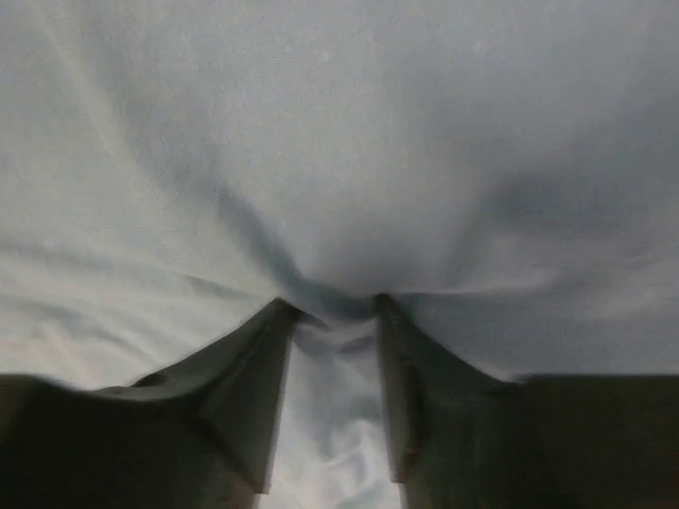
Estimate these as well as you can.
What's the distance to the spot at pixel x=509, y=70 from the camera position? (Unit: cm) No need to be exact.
10 centimetres
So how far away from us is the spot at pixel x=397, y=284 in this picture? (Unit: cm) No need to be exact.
15 centimetres
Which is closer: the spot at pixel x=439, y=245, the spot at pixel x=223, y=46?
The spot at pixel x=223, y=46
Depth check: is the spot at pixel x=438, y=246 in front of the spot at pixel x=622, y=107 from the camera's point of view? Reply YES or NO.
NO
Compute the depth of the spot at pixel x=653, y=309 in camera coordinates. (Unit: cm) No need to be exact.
14 centimetres
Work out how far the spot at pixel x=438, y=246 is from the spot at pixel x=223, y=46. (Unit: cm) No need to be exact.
9 centimetres
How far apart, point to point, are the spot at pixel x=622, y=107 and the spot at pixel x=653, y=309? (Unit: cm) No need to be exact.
7 centimetres
